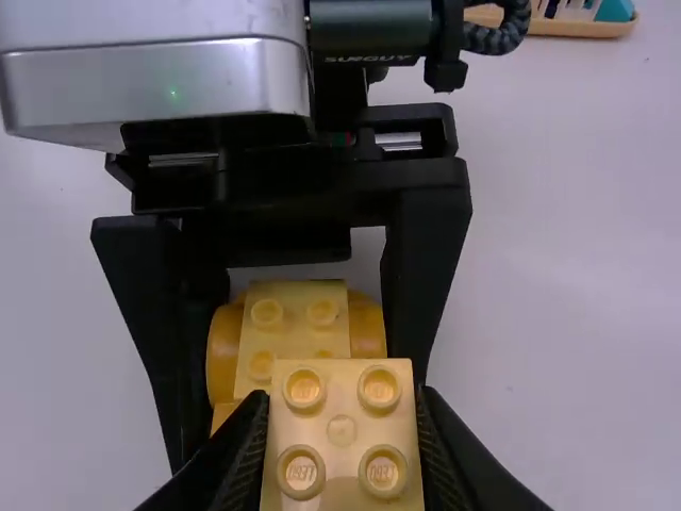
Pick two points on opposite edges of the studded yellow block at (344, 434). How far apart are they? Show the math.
Real size ≈ 3.2 cm
Edge pixels: (268, 434), (416, 434)
Apparent size = 416 - 268 = 148 px
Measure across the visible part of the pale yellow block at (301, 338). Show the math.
Real size ≈ 3.1 cm
Edge pixels: (241, 340), (348, 337)
Apparent size = √((348 - 241)² + (340 - 337)²) = 107 px
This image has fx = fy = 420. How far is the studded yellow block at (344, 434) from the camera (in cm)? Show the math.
Distance from the camera = focal length × real size / apparent size = 420 × 3.2 / 148 = 9.1 cm
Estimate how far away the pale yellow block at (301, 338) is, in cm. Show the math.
Distance from the camera = focal length × real size / apparent size = 420 × 3.1 / 107 = 12.2 cm
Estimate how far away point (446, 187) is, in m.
0.108
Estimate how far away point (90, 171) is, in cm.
22.3
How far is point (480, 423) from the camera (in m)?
0.145
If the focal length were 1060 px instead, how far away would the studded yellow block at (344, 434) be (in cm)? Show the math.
Distance from the camera = focal length × real size / apparent size = 1060 × 3.2 / 148 = 22.9 cm
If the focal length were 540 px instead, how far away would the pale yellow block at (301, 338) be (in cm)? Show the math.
Distance from the camera = focal length × real size / apparent size = 540 × 3.1 / 107 = 15.6 cm
